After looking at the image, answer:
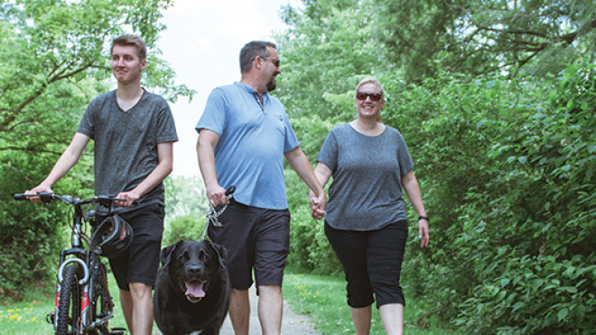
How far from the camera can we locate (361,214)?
439cm

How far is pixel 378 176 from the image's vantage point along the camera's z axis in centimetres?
444

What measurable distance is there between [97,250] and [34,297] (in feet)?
28.3

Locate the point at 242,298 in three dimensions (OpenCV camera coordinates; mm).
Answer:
(-392, 924, 3992)

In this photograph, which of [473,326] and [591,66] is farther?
[473,326]

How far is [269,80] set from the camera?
4.25 meters

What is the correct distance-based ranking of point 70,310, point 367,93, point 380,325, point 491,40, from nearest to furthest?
point 70,310
point 367,93
point 380,325
point 491,40

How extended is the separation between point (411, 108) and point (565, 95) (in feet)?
10.2

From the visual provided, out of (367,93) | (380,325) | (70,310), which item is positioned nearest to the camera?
(70,310)

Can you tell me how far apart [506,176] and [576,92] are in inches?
33.5

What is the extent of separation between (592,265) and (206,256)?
254 cm

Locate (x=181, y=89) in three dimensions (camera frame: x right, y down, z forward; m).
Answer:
(-2.68, -1.78, 12.95)

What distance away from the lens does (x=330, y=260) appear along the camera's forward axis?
18.5m

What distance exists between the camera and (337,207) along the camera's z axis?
451 centimetres

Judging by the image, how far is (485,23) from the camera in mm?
11141

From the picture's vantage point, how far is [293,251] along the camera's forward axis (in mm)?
24234

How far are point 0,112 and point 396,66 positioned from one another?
8733 mm

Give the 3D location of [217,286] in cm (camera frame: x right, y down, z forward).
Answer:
(-56, 83, 394)

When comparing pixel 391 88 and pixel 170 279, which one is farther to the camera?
pixel 391 88

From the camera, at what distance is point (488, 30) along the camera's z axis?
11492mm

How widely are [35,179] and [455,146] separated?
8.86 meters

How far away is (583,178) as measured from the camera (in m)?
4.06

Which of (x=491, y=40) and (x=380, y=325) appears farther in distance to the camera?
(x=491, y=40)
